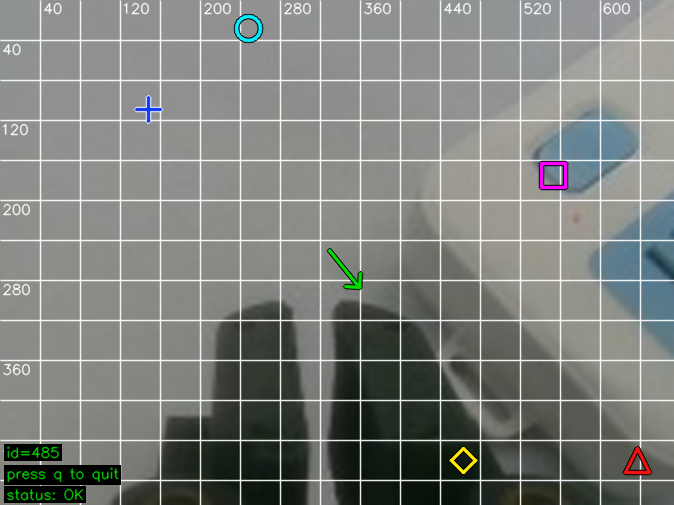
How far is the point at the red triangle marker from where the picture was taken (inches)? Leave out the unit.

5.5

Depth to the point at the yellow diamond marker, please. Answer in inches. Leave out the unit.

2.9

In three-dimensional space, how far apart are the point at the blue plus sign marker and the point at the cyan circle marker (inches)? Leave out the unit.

1.3

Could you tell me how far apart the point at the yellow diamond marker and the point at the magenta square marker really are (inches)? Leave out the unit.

3.6

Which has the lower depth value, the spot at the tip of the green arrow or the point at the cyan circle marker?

spot at the tip of the green arrow

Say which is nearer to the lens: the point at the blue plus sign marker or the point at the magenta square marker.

point at the magenta square marker

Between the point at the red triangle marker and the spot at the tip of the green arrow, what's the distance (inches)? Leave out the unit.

2.5

